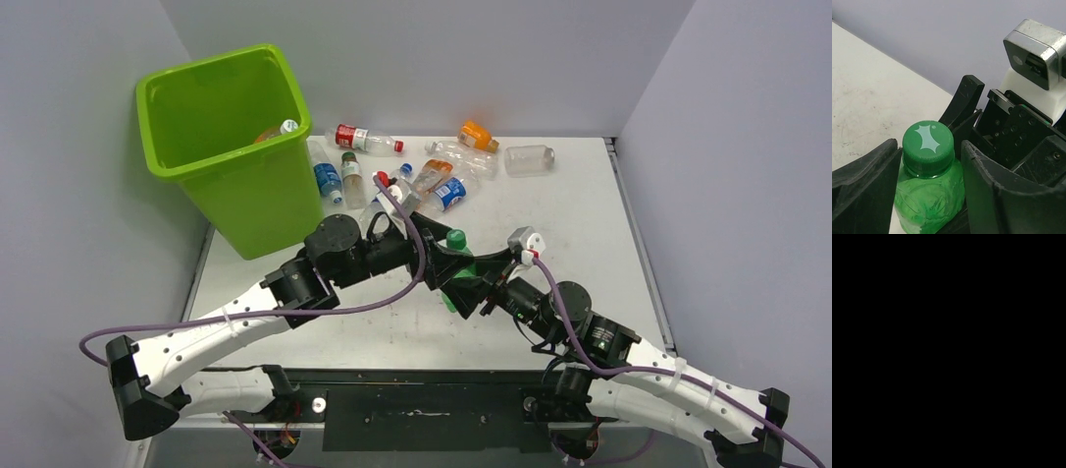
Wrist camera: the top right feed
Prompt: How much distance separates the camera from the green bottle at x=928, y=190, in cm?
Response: That's 12.3 cm.

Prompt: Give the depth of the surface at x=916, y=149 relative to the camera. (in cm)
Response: The camera is 11.4 cm from the surface at x=916, y=149.

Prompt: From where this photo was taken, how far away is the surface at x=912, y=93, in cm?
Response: I'd say 66.9 cm.

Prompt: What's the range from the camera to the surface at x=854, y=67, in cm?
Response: Roughly 63.3 cm from the viewpoint.

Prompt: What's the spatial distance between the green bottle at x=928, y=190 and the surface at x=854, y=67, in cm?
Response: Looks like 61.4 cm.

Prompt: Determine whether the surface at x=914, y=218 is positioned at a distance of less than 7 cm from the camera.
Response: No

